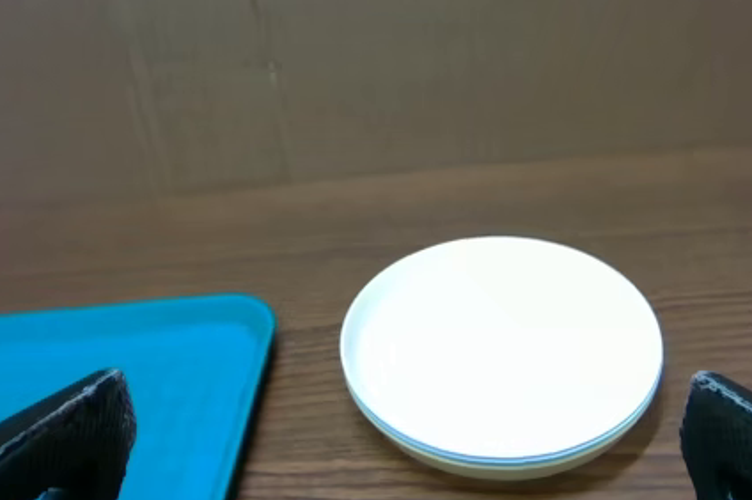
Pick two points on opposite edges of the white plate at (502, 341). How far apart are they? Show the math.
True size: about 17.7 cm
Opposite edges: (341, 351), (660, 351)
Apparent size = 660 - 341 = 319 px
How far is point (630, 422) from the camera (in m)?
0.275
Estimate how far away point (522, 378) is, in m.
0.331
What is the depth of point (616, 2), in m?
0.545
